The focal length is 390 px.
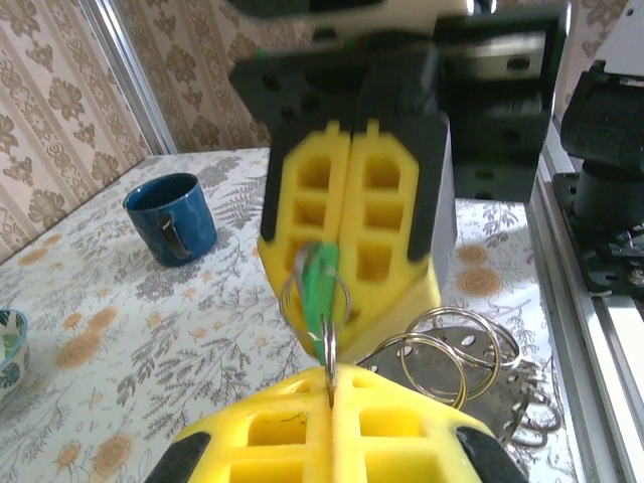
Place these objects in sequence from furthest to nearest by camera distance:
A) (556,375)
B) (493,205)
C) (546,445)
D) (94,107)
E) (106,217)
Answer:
(94,107)
(106,217)
(493,205)
(556,375)
(546,445)

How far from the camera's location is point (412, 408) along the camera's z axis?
7.1 cm

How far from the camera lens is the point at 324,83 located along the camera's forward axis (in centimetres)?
12.0

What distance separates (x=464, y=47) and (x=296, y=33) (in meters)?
0.63

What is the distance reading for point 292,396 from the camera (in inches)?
2.96

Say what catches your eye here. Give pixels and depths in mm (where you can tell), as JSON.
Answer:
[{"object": "thin silver keyring", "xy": [329, 347]}, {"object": "green key", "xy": [320, 287], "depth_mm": 102}]

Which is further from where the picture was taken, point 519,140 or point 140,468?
point 140,468

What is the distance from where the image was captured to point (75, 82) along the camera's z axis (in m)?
0.69

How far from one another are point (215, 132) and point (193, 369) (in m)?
0.60

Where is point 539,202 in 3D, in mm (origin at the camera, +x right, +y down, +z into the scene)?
(247, -45, 448)

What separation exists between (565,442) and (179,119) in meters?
0.84

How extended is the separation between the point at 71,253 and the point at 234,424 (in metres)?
0.60

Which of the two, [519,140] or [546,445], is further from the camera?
[546,445]

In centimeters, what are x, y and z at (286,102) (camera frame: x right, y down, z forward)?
(-1.3, -4.7, 13.0)

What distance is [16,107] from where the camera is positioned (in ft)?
1.97

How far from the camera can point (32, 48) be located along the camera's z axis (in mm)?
622

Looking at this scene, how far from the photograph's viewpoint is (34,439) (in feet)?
1.04

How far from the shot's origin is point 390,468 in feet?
0.20
